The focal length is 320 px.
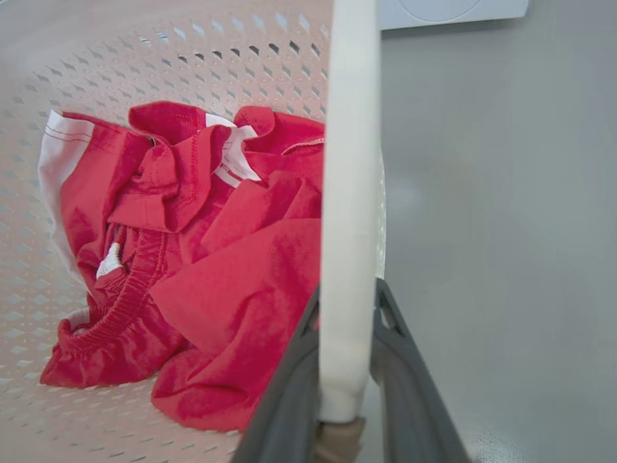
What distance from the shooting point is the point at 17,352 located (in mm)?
221

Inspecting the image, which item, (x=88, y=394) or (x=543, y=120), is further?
(x=88, y=394)

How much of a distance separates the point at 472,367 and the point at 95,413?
204mm

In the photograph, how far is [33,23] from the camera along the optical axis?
18.3 centimetres

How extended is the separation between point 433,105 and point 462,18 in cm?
5.7

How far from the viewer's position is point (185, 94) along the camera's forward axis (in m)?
0.21

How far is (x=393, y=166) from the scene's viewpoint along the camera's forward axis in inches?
7.12

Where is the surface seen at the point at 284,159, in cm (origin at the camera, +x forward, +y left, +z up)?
(18.5, 1.3, 3.8)

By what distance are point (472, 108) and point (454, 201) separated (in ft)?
0.17

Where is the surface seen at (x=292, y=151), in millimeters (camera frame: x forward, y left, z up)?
(189, 9, 44)

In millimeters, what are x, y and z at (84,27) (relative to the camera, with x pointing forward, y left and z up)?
(179, 109, 100)

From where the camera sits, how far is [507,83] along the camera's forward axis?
166mm

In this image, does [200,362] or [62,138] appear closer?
[200,362]

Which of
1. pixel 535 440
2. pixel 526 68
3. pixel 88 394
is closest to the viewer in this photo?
pixel 535 440

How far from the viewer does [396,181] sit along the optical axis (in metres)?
0.18

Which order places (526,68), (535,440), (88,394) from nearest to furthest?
(535,440), (526,68), (88,394)

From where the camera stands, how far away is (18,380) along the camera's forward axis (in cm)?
20.7

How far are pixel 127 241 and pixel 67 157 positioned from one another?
0.08 meters

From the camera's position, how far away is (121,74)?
204mm

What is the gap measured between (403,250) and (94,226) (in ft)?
0.65

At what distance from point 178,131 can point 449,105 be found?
0.534 feet

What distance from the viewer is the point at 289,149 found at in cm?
18.9

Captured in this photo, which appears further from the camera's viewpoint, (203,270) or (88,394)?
(88,394)
